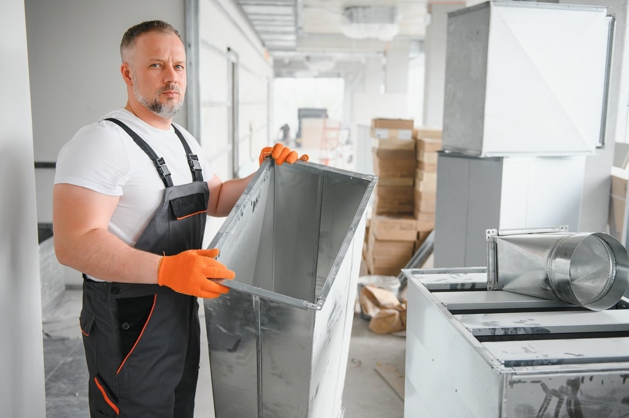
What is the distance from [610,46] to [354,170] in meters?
9.29

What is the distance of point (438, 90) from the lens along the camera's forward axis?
848cm

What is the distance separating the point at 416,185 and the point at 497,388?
475cm

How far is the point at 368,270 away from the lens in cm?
629

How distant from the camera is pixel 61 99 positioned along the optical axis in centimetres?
381

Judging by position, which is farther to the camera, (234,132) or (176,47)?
(234,132)

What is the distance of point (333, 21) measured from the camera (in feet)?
35.0

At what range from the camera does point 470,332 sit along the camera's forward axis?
1273 millimetres

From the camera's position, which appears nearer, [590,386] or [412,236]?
[590,386]

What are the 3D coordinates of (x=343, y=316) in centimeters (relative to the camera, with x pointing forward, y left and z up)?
(168, -9, -35)

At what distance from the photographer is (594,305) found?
1461 millimetres

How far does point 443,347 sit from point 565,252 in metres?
0.43

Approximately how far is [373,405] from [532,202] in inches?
57.7

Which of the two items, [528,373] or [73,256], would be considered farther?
[73,256]

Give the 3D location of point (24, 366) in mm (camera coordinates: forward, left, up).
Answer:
(1701, 967, -527)

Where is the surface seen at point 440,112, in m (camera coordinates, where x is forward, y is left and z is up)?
(8.74, -2.16, 1.66)

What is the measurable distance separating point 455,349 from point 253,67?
888 cm

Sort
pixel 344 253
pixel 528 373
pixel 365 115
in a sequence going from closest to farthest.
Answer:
1. pixel 528 373
2. pixel 344 253
3. pixel 365 115

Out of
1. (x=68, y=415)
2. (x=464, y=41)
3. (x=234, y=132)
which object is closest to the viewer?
(x=68, y=415)

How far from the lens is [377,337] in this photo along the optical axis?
368cm

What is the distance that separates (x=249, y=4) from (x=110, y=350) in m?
5.46

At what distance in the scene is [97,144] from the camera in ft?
4.91

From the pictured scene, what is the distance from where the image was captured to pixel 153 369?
5.30ft
